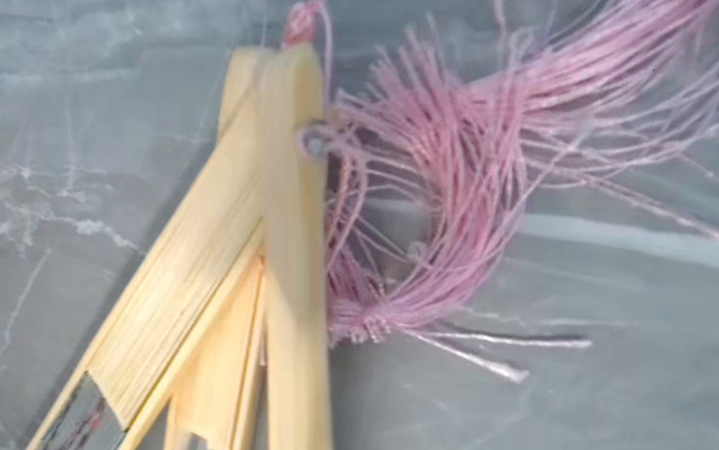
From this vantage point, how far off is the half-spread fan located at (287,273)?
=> 13.2 cm
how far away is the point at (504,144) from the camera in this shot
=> 14.1 cm
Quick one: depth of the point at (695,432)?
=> 13.5 cm
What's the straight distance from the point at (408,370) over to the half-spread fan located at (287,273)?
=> 4.1 cm
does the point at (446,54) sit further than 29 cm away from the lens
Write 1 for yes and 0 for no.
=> 0
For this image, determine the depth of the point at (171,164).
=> 15.8 cm
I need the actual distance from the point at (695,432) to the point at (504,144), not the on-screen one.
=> 6.9 cm
